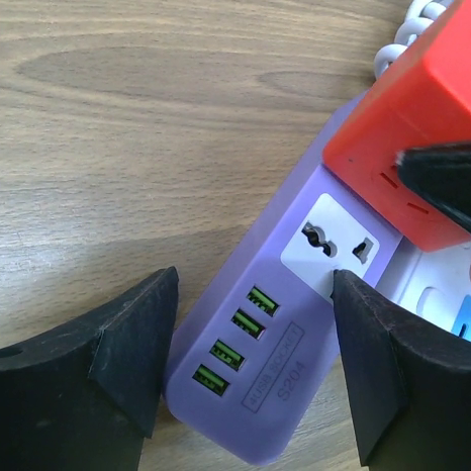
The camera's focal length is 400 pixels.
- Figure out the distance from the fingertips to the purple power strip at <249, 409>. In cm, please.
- 4.6 centimeters
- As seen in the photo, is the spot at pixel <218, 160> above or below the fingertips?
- above
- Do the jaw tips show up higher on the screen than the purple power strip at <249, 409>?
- yes
